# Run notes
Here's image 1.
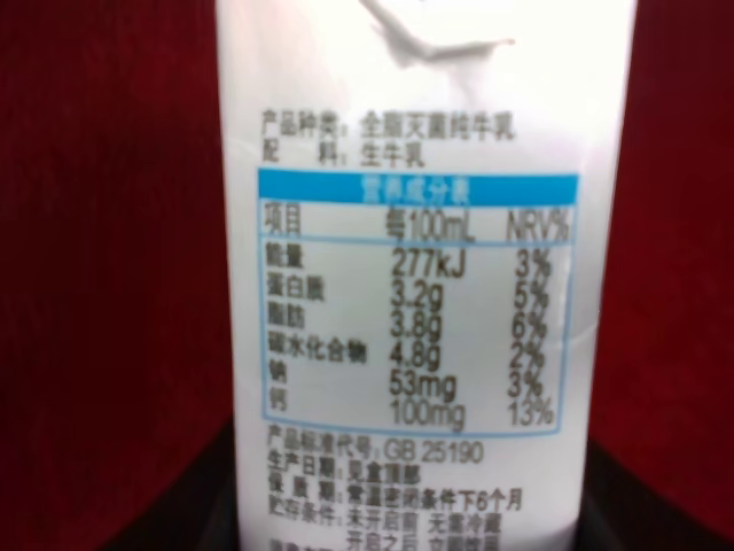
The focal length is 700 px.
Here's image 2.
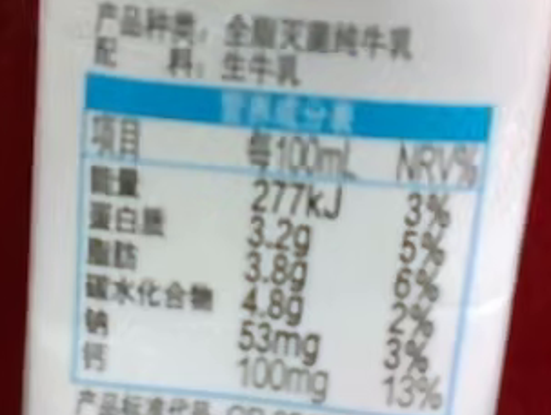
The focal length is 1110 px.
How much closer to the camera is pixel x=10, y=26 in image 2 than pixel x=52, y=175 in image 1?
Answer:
7.8 centimetres
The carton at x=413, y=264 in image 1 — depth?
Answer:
approx. 6.8 centimetres
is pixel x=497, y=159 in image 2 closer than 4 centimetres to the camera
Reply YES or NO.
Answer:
NO
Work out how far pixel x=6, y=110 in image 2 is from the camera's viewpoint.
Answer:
approx. 14.7 centimetres
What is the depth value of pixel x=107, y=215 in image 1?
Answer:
approx. 22.4 centimetres
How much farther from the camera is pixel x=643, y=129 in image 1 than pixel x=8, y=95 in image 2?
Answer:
7.2 centimetres
